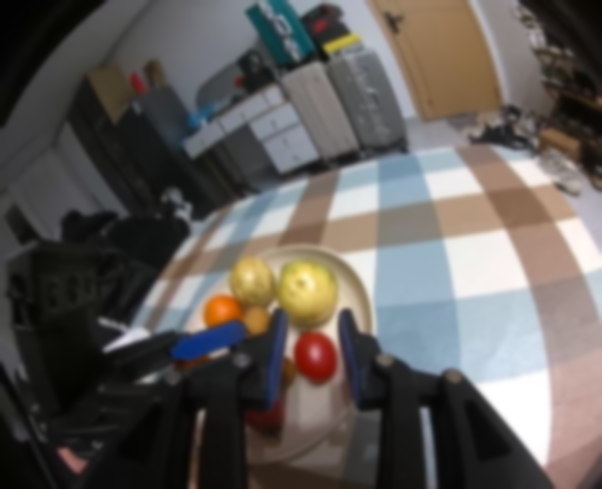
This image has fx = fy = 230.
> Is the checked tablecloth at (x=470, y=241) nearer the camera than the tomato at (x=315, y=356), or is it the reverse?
The tomato.
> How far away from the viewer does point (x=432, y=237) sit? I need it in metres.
0.199 m.
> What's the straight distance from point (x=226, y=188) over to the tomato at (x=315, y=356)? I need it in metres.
2.505 m.
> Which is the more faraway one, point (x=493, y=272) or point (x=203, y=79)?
Point (x=203, y=79).
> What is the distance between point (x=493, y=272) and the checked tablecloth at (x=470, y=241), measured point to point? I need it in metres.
0.040 m.
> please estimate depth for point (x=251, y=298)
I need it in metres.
0.207 m.
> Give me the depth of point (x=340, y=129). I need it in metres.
1.511 m.
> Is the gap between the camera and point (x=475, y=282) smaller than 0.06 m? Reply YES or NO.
NO.
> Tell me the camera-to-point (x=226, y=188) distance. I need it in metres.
2.308 m.
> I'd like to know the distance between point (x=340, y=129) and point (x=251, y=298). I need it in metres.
1.666 m.
